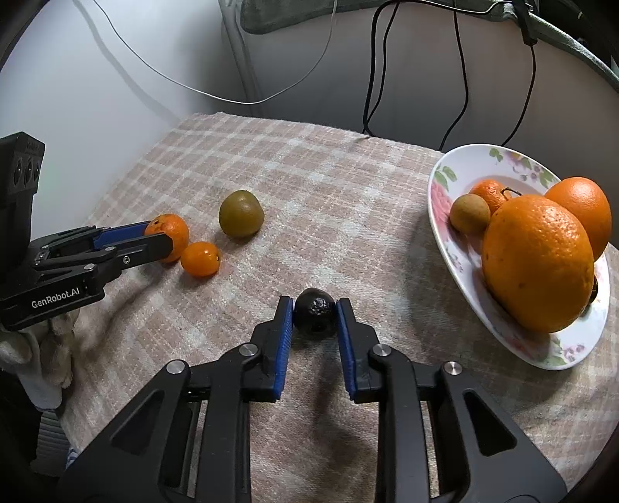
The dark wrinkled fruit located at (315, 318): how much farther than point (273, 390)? 4.8cm
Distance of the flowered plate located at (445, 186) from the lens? 13.6cm
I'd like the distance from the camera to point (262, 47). 31.7cm
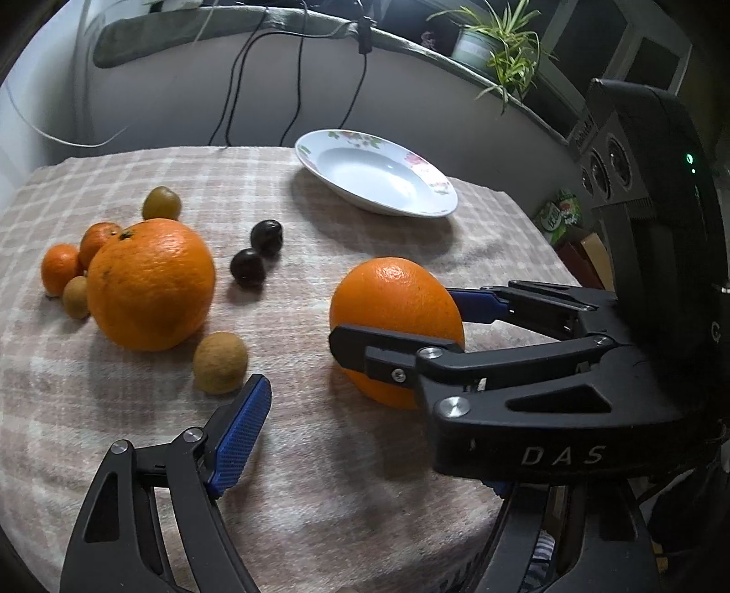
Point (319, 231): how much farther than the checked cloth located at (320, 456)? 10.2cm
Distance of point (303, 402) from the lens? 13.4cm
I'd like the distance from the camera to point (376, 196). 27.4cm
